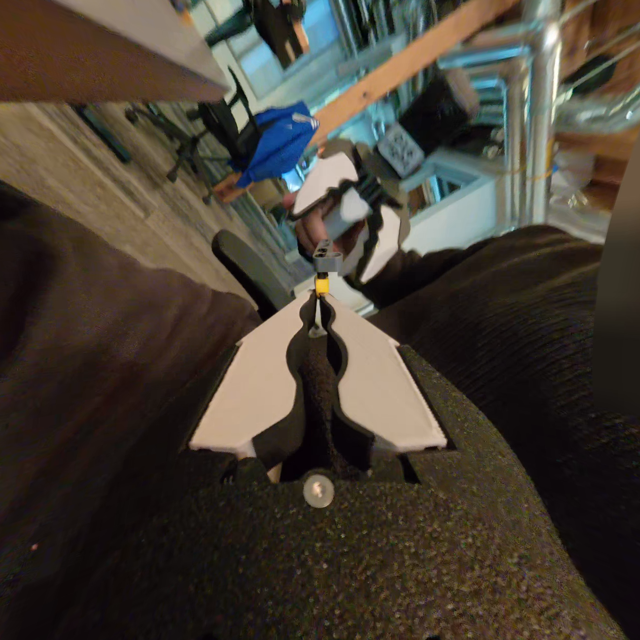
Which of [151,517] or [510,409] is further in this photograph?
[510,409]

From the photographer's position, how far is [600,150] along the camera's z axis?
2.11 meters

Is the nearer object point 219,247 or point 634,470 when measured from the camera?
point 634,470

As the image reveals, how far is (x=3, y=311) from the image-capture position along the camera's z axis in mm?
120

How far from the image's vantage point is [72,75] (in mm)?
78

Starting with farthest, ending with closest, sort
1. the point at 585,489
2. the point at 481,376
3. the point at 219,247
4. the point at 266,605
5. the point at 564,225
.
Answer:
the point at 564,225, the point at 219,247, the point at 481,376, the point at 585,489, the point at 266,605

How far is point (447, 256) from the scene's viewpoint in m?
0.39

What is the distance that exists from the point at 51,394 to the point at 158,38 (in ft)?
0.55

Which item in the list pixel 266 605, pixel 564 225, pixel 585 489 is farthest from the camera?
pixel 564 225

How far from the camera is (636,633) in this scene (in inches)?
4.61

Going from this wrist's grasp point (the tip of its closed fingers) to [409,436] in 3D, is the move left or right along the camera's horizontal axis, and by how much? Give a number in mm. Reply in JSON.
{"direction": "right", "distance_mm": 22}

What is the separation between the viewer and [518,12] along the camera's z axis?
87.57 inches

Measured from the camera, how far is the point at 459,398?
0.08 m

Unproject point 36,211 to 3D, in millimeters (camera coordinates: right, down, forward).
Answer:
(-165, -63, 156)

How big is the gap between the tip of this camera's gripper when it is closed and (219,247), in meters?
0.21

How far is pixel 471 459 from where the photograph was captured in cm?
6.1

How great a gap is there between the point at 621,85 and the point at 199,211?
3504 millimetres

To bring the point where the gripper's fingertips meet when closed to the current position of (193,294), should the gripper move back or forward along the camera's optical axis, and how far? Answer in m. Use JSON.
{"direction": "forward", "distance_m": 0.081}

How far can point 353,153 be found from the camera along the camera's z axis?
24.0cm

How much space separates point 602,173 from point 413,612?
3.80 metres

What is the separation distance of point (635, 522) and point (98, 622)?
22.0 centimetres

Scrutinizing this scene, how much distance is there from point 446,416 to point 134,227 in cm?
151.7

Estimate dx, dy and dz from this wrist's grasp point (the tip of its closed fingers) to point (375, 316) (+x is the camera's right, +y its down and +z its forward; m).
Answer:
(0.067, 0.010, 0.169)

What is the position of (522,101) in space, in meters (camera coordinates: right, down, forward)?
(1.565, -1.689, 2.079)

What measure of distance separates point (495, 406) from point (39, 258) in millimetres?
295

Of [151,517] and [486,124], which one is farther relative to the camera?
[486,124]

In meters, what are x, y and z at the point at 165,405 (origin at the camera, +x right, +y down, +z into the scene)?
(-0.091, 0.050, 0.158)
